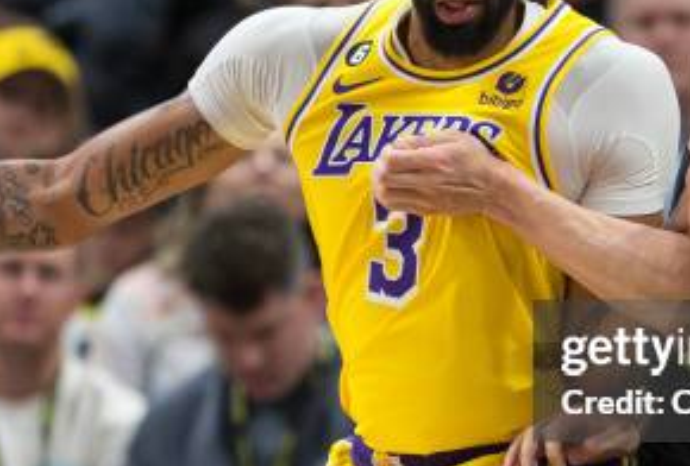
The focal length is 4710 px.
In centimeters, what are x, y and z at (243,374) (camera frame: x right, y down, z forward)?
(-30, 42, 1414)

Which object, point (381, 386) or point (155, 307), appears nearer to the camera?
point (381, 386)

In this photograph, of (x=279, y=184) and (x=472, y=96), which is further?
(x=279, y=184)

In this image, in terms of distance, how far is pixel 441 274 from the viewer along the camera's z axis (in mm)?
10014

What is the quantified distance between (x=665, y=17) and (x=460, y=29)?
6436 mm

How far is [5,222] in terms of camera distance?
11.0 meters

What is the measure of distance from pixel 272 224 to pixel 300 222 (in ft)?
5.22

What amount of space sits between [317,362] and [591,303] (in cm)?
427

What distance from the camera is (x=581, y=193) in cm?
1013

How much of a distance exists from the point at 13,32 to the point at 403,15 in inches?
279

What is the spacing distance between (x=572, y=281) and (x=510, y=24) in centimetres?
57

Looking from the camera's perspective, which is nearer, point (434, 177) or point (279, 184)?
point (434, 177)

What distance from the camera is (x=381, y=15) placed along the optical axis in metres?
10.5

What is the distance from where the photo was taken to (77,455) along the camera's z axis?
14841 millimetres

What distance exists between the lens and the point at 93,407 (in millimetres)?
14944

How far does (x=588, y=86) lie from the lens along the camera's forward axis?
10021 millimetres

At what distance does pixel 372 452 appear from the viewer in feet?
33.8

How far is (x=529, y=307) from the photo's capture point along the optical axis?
1008cm

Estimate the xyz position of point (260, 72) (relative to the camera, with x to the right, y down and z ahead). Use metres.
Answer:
(-0.19, -0.36, 10.56)

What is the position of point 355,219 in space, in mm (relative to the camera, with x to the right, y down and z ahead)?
(23, -28, 10206)

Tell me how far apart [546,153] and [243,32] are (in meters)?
0.91
